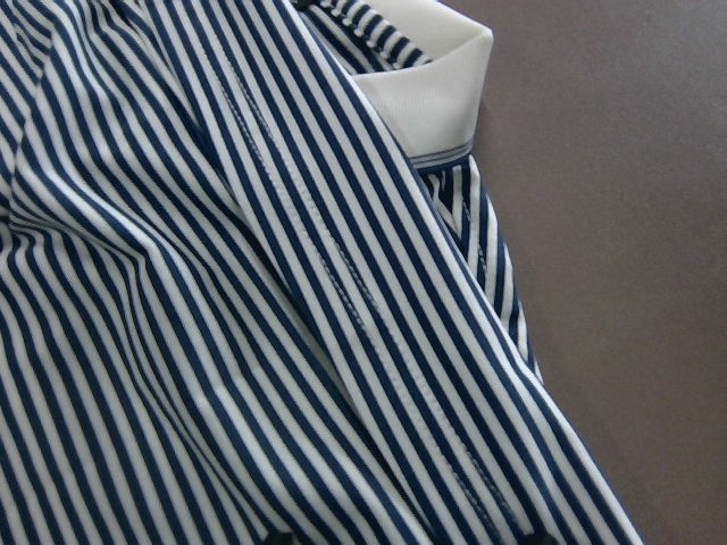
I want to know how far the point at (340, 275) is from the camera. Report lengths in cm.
15.7 centimetres
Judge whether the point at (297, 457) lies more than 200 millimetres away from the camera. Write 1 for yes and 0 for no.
0
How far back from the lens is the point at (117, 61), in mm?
183 millimetres
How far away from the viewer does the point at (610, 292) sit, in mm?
173 millimetres
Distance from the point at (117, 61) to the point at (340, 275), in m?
0.112 metres
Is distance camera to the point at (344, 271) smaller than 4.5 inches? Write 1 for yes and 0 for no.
0
